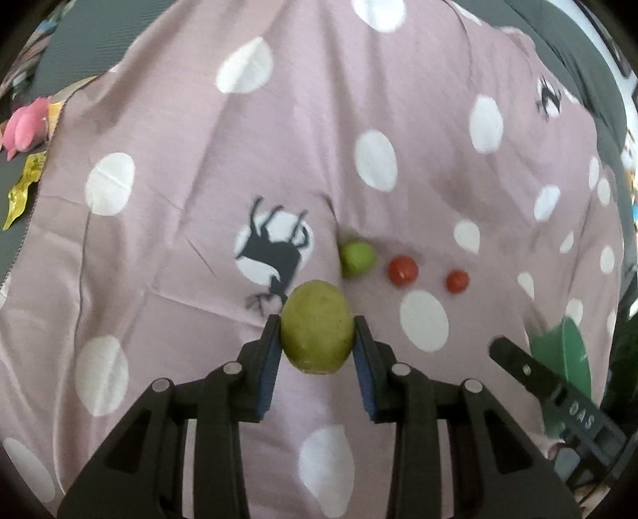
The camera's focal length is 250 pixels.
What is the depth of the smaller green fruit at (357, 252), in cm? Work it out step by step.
Actual span ≈ 3.3 cm
Edge pixels: (355, 240), (361, 275)
Span in pixels = √((361 - 355)² + (275 - 240)²) = 36 px
Depth = focal length · actual span / span in pixels = 250 · 3.3 / 36 = 22.9 cm
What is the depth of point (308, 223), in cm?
21.6
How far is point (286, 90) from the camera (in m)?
0.19
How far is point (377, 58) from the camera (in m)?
0.19
